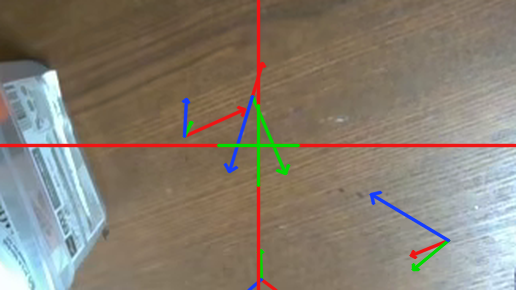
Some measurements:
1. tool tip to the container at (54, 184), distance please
18.0cm
